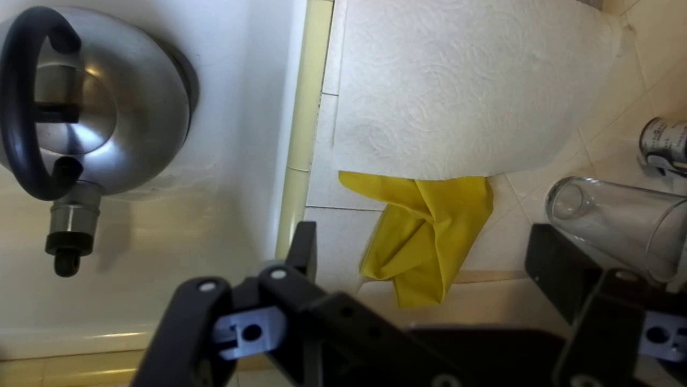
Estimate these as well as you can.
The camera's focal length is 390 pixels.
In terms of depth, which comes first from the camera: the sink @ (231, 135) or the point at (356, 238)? In this photo, of the sink @ (231, 135) and the point at (356, 238), the one closer to the camera is the point at (356, 238).
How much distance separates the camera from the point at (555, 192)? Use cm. From the lens, the point at (555, 192) is about 47.2 cm away.
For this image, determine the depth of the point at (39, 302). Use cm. The camera sees the point at (39, 302) at a depth of 40.8 cm.
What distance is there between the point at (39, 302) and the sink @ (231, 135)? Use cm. The straight-line distance between the point at (39, 302) and the sink @ (231, 135) is 27.2 cm.
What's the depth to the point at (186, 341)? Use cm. The z-distance from the camera to the point at (186, 341) is 8.7 cm.
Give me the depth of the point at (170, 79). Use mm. Seen from the camera, the point at (170, 79) lies at a depth of 407 mm.
